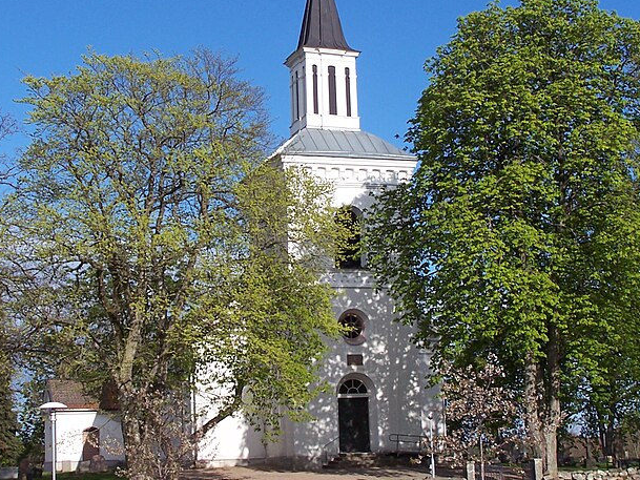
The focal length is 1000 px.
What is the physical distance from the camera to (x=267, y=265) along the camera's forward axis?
29.0 m

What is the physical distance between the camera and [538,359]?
1237 inches

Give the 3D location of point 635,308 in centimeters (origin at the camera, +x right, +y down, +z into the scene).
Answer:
(969, 210, 3096)

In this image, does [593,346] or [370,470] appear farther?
[370,470]

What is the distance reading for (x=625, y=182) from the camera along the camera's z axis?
97.5 feet

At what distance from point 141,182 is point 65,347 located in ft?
16.8

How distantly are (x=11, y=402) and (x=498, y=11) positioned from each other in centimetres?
2727

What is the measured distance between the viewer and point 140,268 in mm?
27631

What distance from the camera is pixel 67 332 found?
27193 mm

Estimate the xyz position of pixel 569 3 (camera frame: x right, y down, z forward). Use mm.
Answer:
(7950, -7549, 31944)

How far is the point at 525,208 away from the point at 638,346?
550cm

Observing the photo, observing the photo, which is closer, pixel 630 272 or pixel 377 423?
pixel 630 272

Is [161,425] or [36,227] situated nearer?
[161,425]

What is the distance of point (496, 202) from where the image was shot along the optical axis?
1181 inches

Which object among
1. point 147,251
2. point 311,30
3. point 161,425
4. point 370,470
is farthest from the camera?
point 311,30

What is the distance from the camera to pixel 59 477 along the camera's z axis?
40.1 metres

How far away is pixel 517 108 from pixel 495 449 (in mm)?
12544

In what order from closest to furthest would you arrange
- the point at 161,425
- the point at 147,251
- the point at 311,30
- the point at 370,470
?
the point at 161,425 → the point at 147,251 → the point at 370,470 → the point at 311,30

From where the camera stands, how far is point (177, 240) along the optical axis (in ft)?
87.6

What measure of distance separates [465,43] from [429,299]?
832cm

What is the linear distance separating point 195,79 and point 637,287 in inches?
564

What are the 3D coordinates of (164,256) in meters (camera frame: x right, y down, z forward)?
(-4.26, 0.46, 27.32)

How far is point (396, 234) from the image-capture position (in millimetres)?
33701
